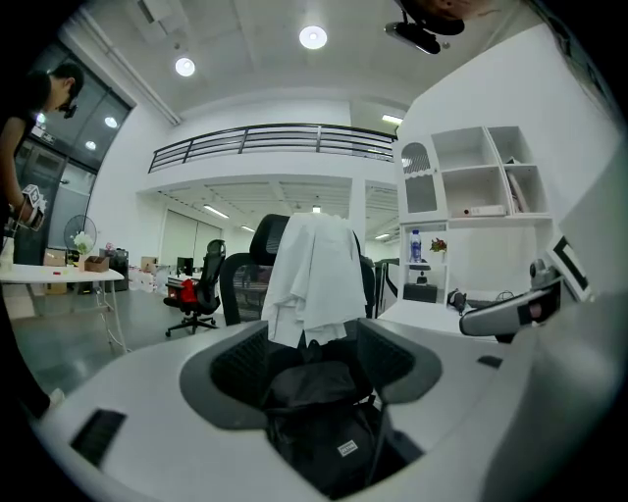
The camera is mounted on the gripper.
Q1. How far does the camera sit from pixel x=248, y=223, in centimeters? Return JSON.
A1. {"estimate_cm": 471.9}

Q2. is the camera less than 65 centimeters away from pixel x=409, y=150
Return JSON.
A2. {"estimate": false}

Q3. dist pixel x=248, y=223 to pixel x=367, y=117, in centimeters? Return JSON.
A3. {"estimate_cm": 476.3}

